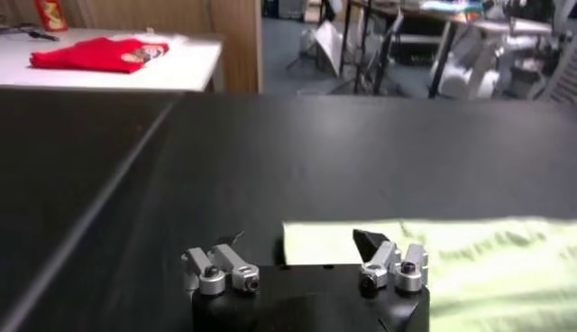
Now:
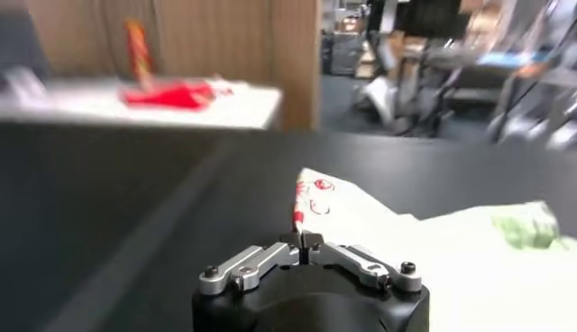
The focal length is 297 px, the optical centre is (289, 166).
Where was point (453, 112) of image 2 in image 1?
[395, 59]
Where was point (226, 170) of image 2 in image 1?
[165, 142]
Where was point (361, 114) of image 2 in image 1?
[310, 61]
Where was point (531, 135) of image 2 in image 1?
[467, 78]
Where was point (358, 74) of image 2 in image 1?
[306, 18]
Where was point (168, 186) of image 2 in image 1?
[101, 165]
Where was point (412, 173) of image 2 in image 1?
[351, 132]
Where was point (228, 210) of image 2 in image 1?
[169, 187]
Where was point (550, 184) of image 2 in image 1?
[469, 135]
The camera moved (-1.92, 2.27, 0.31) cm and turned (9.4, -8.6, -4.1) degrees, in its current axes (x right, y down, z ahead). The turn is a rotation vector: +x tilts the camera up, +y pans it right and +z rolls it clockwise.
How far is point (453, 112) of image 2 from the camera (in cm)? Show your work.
Match in image 1: (395, 59)
Lens distortion: small
With the camera's turn undone = (395, 59) rotated by (-9.4, 8.6, 4.1) degrees = (449, 116)
Disparity in x = 449 - 453 = -4 px, too small to triangulate
Depth: about 367.8 cm
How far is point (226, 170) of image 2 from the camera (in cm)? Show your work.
Match in image 1: (165, 142)
Lens distortion: small
With the camera's turn undone = (165, 142) rotated by (-9.4, 8.6, 4.1) degrees = (215, 184)
Disparity in y = 184 - 170 = 14 px
Pixels from centre = 184 - 166 = 18 px
Depth = (focal length * move down - pixels from centre * move ahead) / disparity = (297 * 2.27 - 18 * 0.31) / 14 = (674.19 - 5.58) / 14 = 668.61 / 14 = 47.8 cm
